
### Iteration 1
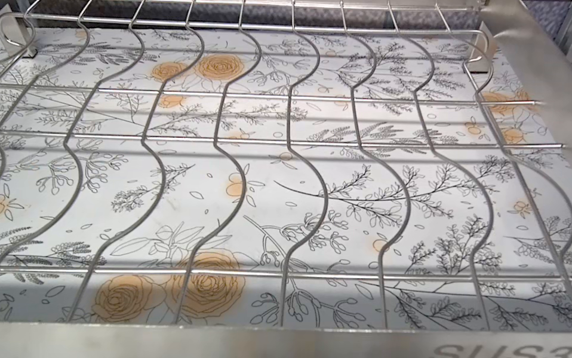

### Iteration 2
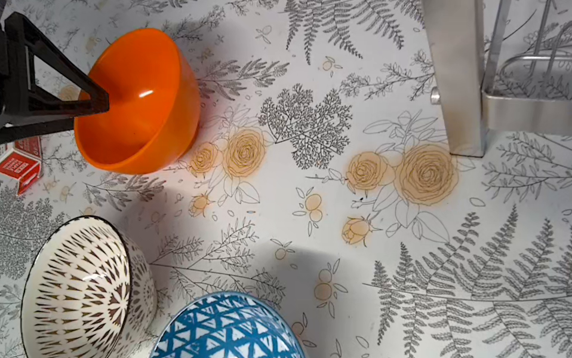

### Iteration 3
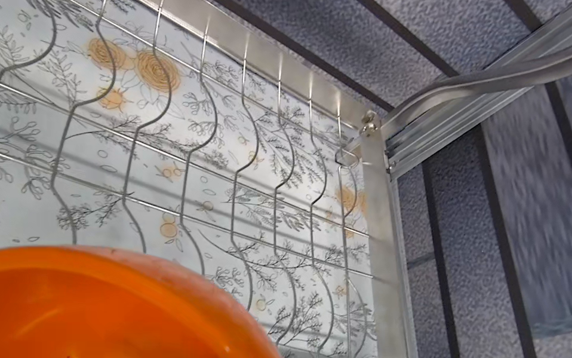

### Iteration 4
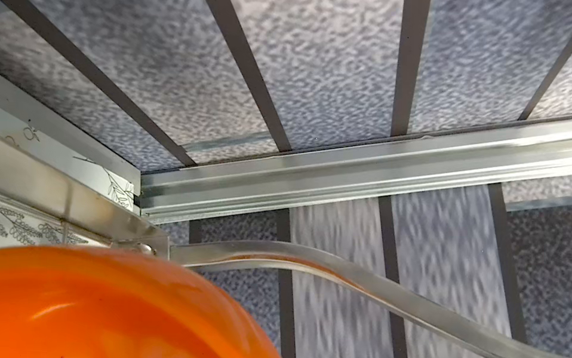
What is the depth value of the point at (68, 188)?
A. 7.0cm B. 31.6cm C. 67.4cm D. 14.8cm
D. 14.8cm
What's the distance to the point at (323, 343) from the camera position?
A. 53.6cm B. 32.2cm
B. 32.2cm
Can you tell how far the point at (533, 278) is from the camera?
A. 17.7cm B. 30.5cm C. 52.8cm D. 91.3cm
B. 30.5cm
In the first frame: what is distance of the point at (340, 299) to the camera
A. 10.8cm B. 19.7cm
B. 19.7cm
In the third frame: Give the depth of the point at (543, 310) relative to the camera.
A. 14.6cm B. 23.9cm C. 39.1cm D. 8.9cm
C. 39.1cm
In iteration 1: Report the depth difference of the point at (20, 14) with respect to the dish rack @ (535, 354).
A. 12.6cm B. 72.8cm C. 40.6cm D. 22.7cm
D. 22.7cm
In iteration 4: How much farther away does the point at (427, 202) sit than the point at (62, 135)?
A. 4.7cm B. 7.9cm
B. 7.9cm
